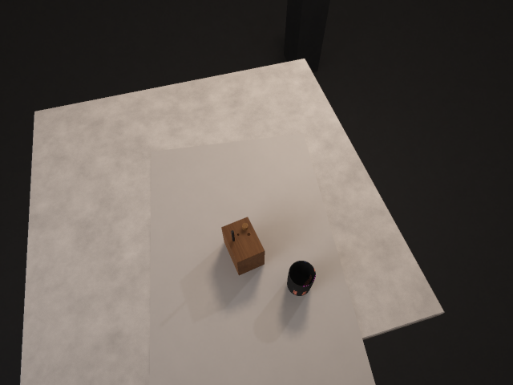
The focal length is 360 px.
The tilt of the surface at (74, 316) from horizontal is 0°.
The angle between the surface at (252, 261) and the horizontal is 90°.
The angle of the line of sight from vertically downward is 32°.
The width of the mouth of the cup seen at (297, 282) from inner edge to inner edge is 5.1 cm.
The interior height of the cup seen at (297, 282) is 6.6 cm.
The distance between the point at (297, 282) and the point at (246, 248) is 14.1 cm.
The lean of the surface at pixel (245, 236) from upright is 88°.
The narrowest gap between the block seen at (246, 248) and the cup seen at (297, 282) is 5.9 cm.
